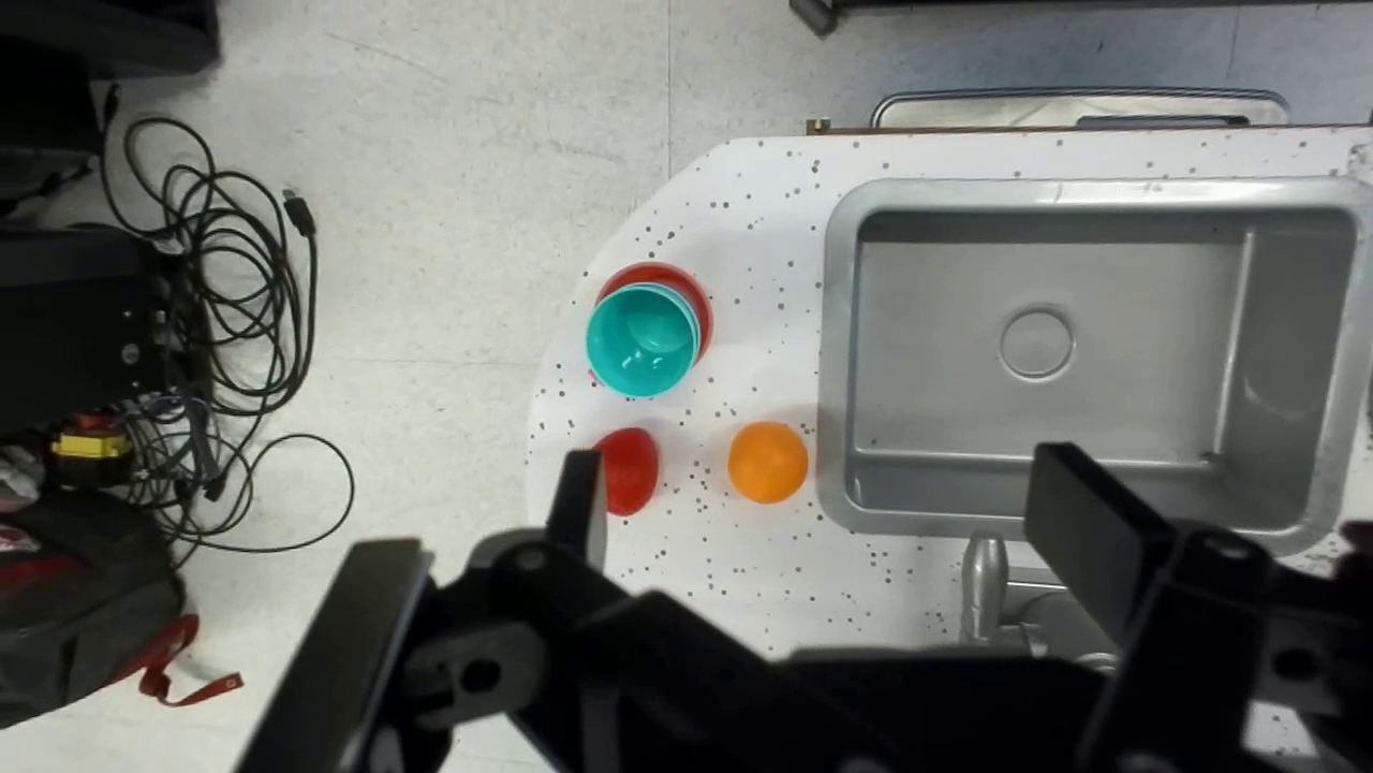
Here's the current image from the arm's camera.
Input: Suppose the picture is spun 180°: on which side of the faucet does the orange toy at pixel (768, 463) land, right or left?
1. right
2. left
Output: 1
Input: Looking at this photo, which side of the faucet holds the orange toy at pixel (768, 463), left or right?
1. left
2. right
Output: 1
